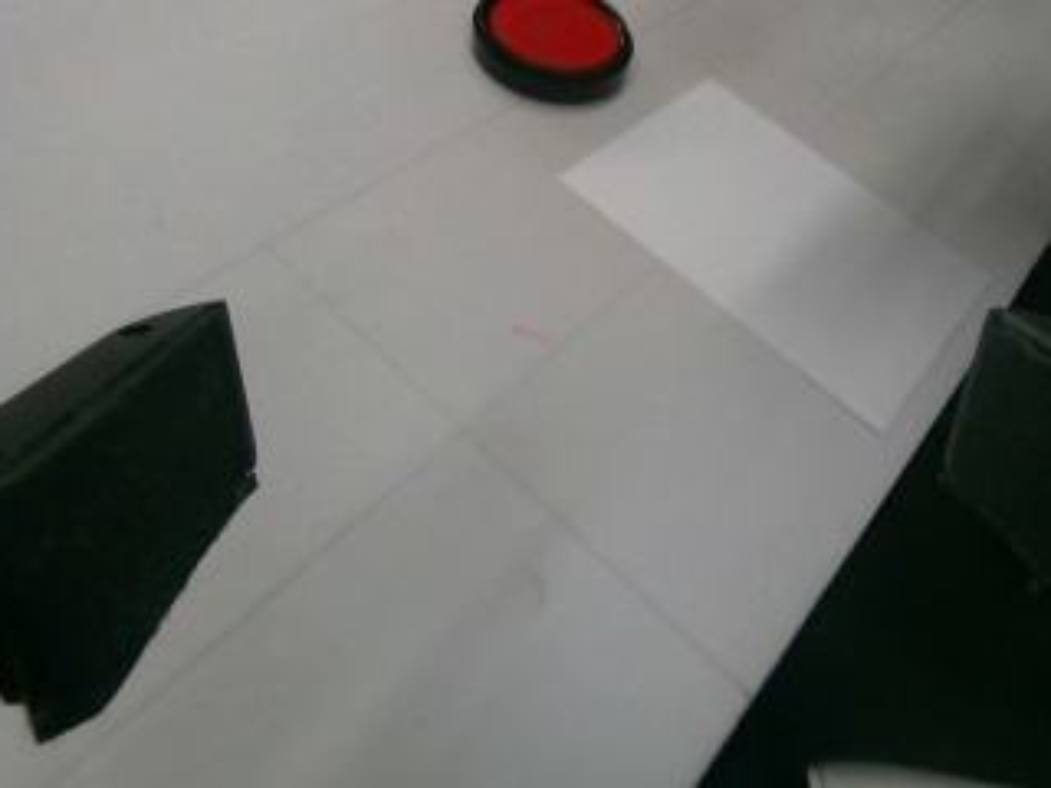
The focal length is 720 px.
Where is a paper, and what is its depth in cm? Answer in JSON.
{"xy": [849, 287], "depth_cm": 27.2}
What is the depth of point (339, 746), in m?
0.164
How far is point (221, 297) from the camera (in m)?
0.219
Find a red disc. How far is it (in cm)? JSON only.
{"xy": [559, 34], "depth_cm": 29.9}
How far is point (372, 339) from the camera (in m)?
0.221
